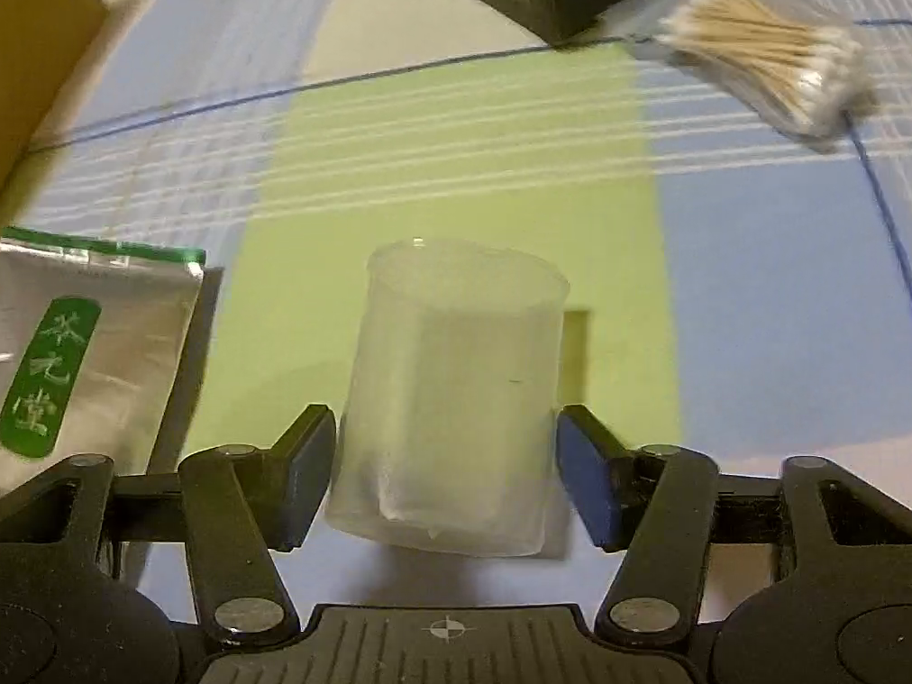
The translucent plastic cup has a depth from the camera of 5.0 inches.
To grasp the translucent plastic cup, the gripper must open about 1.6 inches.
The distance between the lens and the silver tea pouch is 7.2 inches.
